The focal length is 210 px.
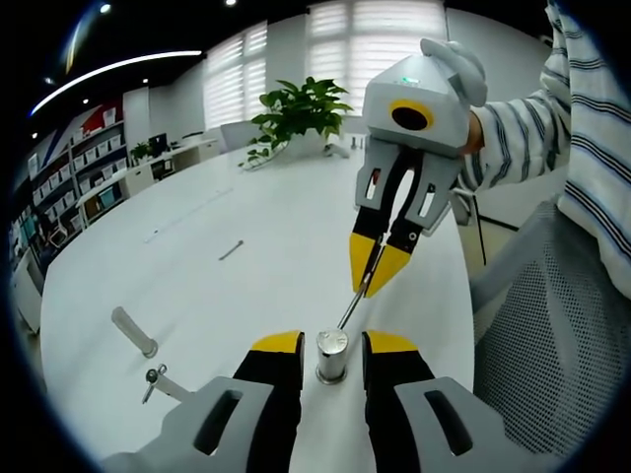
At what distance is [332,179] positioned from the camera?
576mm

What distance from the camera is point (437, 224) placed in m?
0.142

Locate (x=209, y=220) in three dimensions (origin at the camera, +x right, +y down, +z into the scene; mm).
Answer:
(-251, -44, 383)

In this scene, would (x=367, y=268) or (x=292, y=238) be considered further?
(x=292, y=238)

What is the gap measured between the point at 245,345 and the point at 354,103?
8.373ft

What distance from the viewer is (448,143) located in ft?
0.375

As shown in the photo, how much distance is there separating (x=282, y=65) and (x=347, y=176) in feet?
8.905

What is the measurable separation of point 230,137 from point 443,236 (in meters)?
1.369

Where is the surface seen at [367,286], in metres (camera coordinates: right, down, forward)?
(0.030, 0.036, 0.160)

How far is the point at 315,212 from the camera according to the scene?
40.3cm

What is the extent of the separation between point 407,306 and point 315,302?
0.104 meters

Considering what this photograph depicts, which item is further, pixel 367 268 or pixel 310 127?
pixel 310 127

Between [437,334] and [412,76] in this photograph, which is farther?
[437,334]

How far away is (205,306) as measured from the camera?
0.209 m

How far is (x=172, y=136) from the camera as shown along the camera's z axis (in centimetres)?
354.3

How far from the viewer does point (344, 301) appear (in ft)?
0.744

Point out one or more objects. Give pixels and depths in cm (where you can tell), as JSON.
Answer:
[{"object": "short upright silver metal pin", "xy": [332, 358], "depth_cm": 11.7}, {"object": "loose cotter pin", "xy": [232, 251], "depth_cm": 29.9}, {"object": "white table", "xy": [247, 286], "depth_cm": 24.2}, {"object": "thin straight steel cotter pin", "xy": [352, 304]}]

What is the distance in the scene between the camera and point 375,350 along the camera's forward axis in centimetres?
8.6
